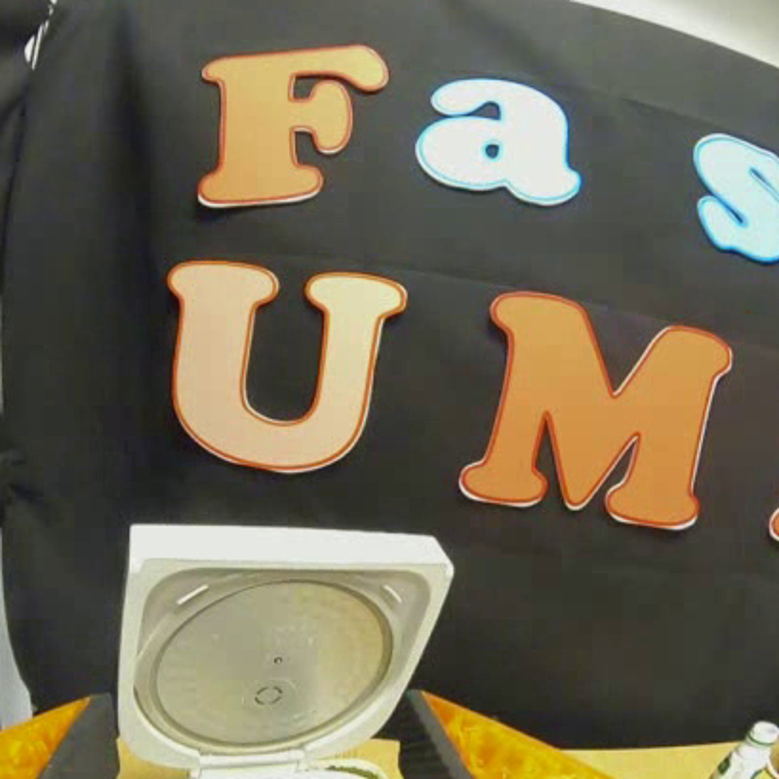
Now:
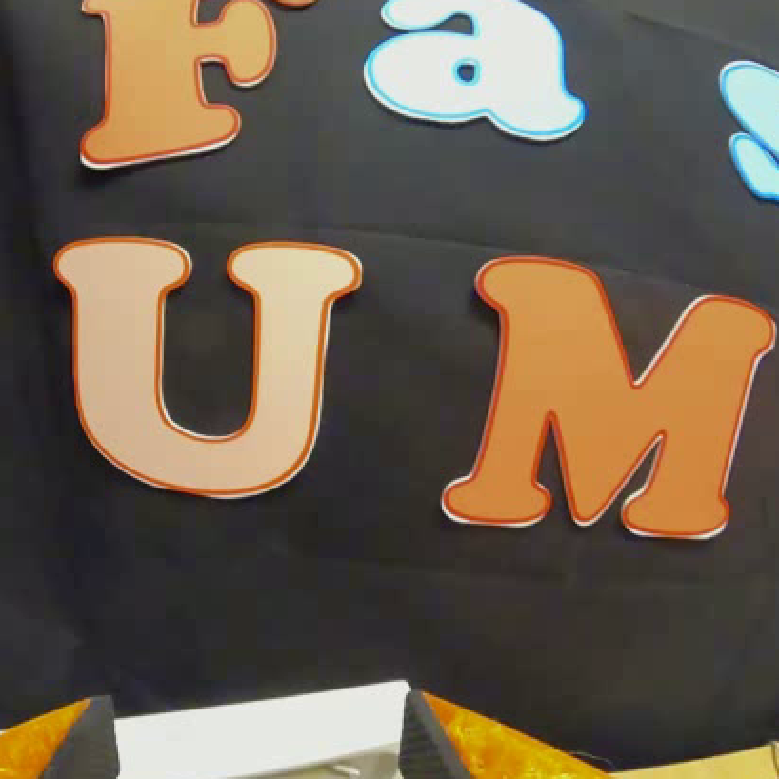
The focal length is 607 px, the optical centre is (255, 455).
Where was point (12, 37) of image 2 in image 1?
[140, 86]
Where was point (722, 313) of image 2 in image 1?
[685, 340]
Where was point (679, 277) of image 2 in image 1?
[650, 311]
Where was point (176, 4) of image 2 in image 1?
[277, 81]
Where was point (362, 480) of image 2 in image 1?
[396, 461]
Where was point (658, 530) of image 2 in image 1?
[636, 518]
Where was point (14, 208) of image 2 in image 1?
[132, 229]
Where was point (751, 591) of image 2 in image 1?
[724, 582]
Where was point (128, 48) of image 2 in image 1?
[239, 113]
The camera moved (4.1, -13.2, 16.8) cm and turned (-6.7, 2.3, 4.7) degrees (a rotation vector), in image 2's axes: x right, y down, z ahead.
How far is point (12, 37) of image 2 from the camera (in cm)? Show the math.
Same point in image 1: (140, 86)
Lens distortion: too large to triangulate
Estimated depth ≈ 57.5 cm
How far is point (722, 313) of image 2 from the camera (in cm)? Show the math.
Same point in image 1: (685, 340)
Lens distortion: too large to triangulate
Estimated depth ≈ 50.5 cm
